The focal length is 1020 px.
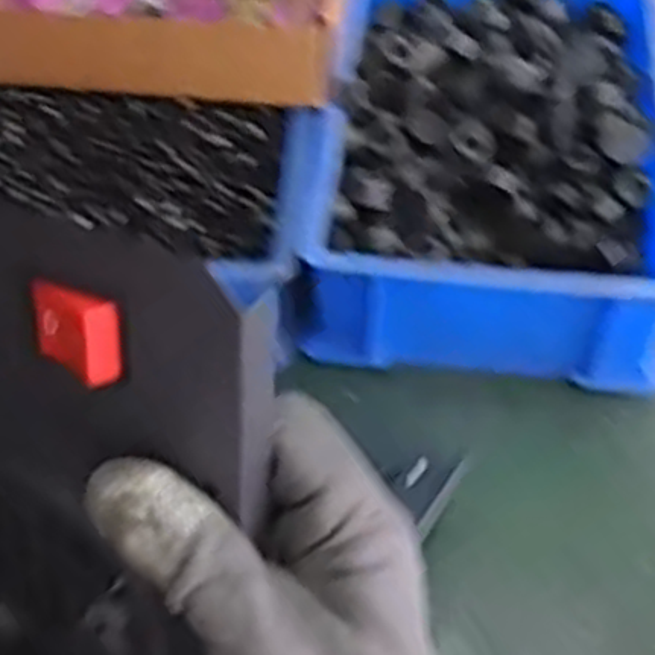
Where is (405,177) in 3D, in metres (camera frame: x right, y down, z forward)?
(0.041, -0.080, 0.547)

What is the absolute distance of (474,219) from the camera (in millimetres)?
581

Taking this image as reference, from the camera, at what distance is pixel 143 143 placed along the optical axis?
1.920ft

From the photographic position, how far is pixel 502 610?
0.470 meters

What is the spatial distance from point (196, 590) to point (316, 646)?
0.031 m

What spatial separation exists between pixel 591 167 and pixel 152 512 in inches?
15.89

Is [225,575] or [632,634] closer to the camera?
[225,575]

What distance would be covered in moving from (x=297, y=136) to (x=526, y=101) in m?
0.133

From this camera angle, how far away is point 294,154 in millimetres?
565

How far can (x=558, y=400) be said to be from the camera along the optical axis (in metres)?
0.562

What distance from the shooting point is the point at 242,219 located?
558 mm

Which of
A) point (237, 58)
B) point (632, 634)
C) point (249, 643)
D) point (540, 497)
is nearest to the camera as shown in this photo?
point (249, 643)

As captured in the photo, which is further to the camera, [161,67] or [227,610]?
[161,67]

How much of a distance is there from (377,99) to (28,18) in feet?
0.659

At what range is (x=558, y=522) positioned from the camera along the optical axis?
1.664ft

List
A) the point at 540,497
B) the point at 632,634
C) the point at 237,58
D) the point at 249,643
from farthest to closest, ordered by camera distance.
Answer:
the point at 237,58
the point at 540,497
the point at 632,634
the point at 249,643

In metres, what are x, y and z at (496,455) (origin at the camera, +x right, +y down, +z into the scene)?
(0.088, 0.066, 0.530)

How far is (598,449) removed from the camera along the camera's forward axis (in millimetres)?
540

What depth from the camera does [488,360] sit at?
56.0cm

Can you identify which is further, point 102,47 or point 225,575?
point 102,47

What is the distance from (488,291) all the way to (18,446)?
0.283m

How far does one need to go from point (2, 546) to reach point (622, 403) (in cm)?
36.6

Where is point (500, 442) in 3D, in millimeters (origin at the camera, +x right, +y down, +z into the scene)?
(91, 61, 536)
